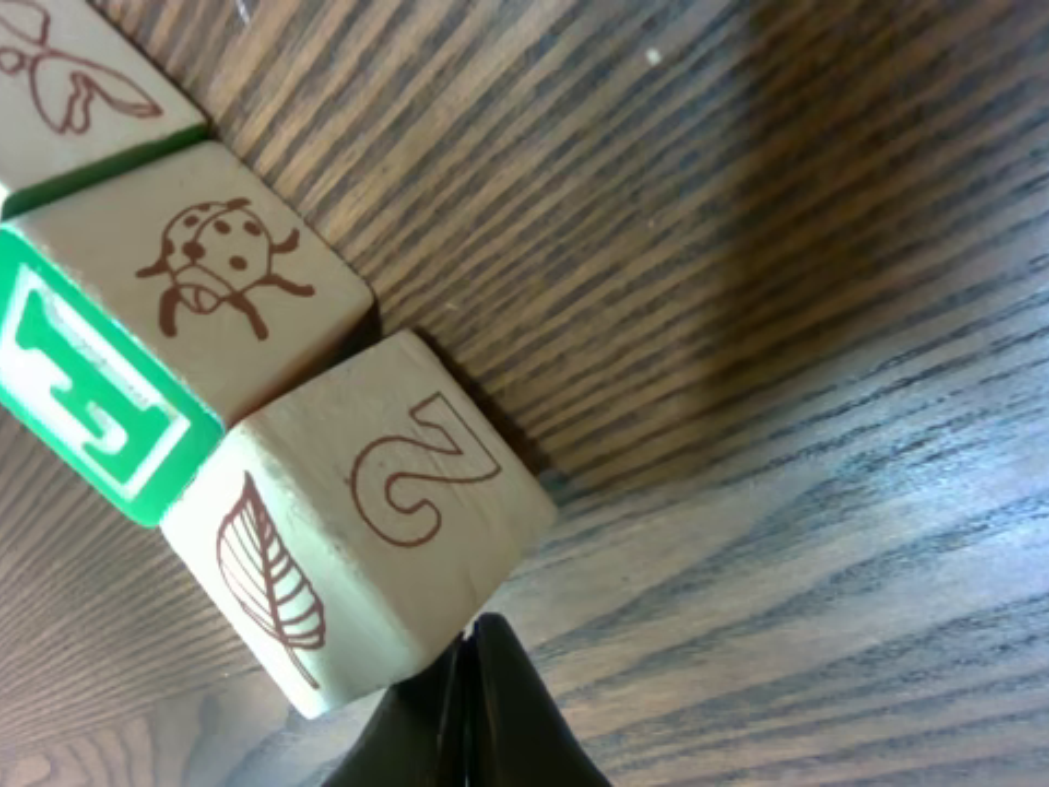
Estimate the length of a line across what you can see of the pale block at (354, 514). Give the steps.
Real size: about 3.2 cm
Opposite edges: (267, 404), (451, 638)
Size in pixels = sqrt((451 - 267)^2 + (638 - 404)^2) = 298 px
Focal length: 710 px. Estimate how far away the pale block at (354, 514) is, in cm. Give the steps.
Distance from the camera = focal length * real size / size in pixels = 710 * 3.2 / 298 = 7.6 cm
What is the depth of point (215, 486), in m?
0.08
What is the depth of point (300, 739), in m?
0.18
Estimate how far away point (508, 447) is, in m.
0.09
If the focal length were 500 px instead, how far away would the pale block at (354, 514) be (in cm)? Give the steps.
Distance from the camera = focal length * real size / size in pixels = 500 * 3.2 / 298 = 5.4 cm
